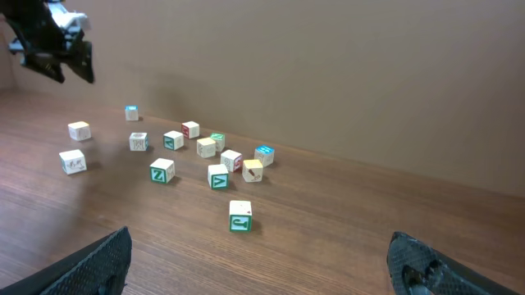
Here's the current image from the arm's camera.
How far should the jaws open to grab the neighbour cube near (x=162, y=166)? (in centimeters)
3.8 centimeters
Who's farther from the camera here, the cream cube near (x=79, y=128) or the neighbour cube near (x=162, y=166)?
the cream cube
